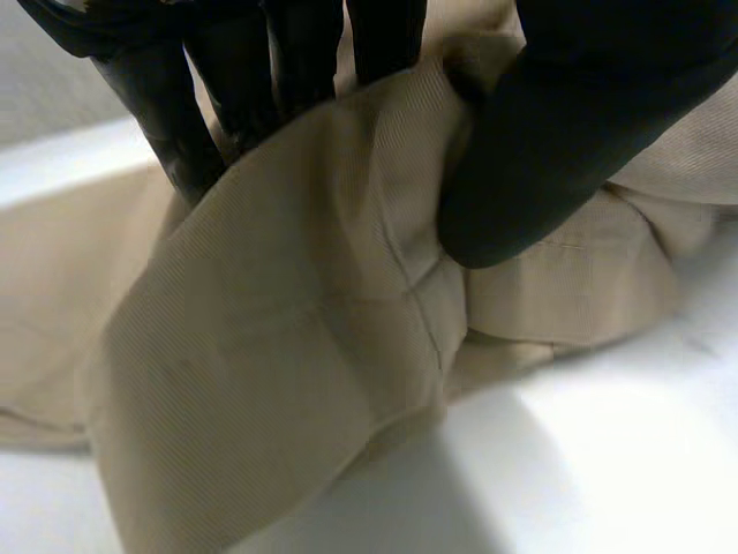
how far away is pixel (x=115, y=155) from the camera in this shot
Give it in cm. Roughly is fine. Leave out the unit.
55
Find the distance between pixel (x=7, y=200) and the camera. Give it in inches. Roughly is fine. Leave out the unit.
20
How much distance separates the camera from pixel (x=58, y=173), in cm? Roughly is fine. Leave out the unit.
53
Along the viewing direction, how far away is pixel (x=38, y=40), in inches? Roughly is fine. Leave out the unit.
22
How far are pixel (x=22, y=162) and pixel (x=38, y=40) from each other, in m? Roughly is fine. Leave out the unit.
0.16
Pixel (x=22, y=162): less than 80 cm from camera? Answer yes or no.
Yes
